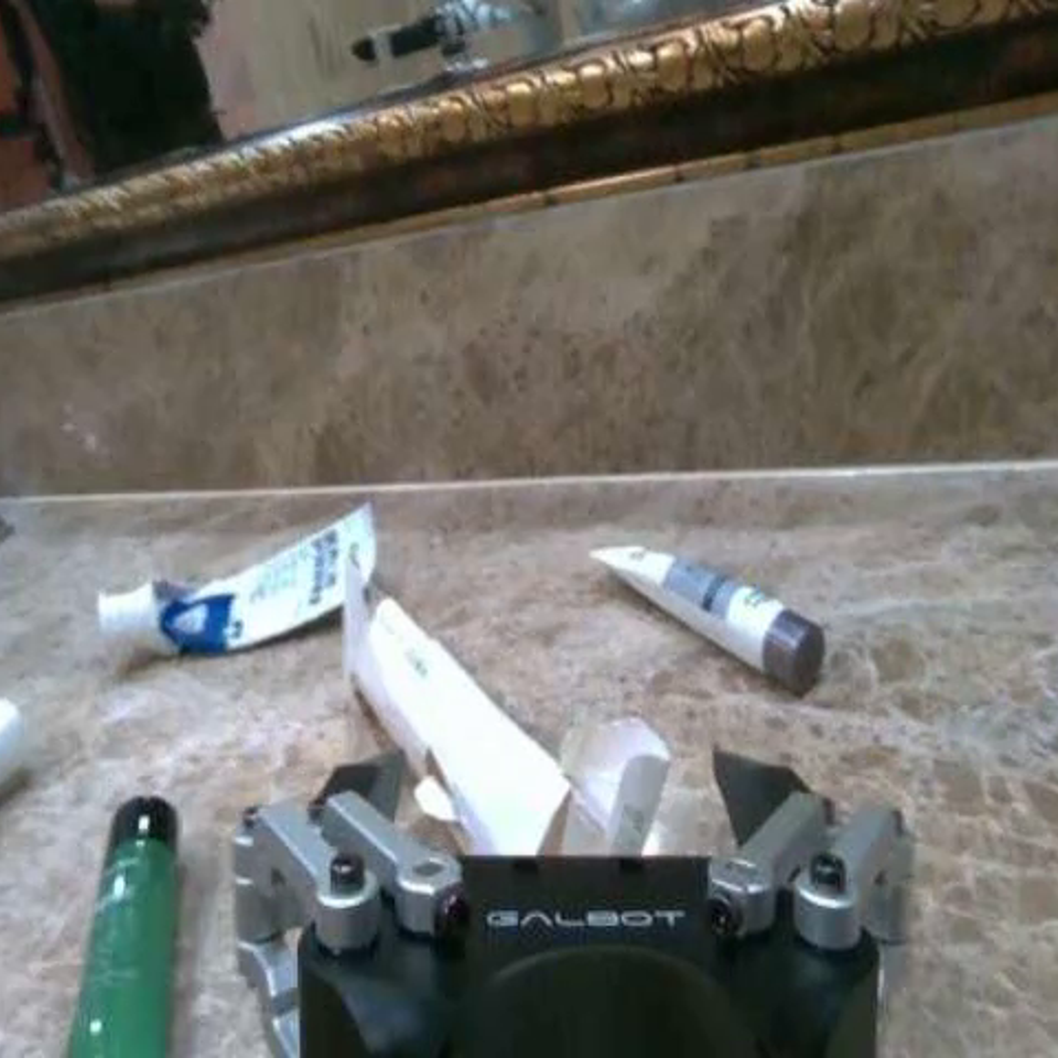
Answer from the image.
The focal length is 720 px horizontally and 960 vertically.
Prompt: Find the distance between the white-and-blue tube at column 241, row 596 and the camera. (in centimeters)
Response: approx. 39.9 cm

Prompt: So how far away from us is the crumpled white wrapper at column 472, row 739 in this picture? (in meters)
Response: approx. 0.245 m

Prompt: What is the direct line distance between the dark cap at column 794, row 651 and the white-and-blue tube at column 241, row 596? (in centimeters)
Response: approx. 29.1 cm

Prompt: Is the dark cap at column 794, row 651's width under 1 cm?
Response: no

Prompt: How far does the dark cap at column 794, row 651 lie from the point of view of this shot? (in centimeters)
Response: approx. 27.1 cm

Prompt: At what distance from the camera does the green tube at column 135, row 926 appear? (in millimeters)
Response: approx. 232 mm

